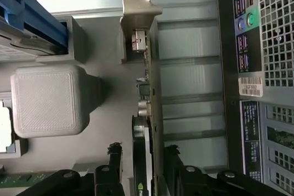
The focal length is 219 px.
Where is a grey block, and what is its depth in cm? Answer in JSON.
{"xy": [49, 102], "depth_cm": 8.5}
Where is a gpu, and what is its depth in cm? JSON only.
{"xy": [149, 91], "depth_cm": 15.1}
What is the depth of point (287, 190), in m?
0.19
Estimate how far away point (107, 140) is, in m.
0.23
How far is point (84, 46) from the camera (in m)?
0.22
